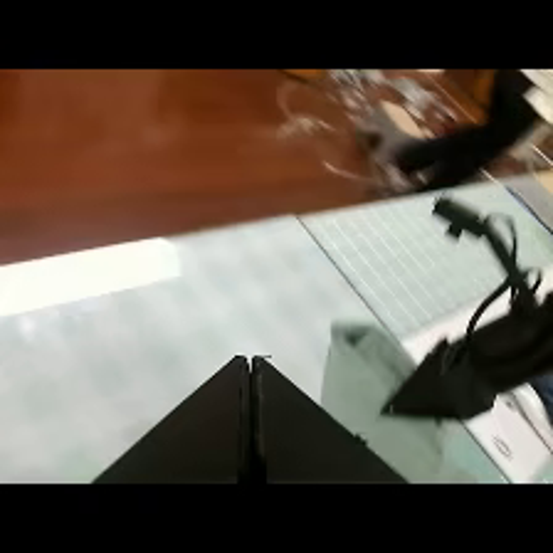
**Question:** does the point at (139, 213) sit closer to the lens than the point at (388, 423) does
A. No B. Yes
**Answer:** A. No

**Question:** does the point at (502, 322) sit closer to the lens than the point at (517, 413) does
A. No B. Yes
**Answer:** B. Yes

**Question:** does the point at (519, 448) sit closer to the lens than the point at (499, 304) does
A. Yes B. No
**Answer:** A. Yes

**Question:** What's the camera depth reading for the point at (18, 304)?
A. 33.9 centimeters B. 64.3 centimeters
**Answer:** B. 64.3 centimeters

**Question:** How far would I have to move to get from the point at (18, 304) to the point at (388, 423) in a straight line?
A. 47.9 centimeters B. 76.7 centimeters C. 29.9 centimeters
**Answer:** A. 47.9 centimeters

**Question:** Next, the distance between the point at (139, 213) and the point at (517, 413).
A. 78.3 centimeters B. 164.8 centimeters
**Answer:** B. 164.8 centimeters

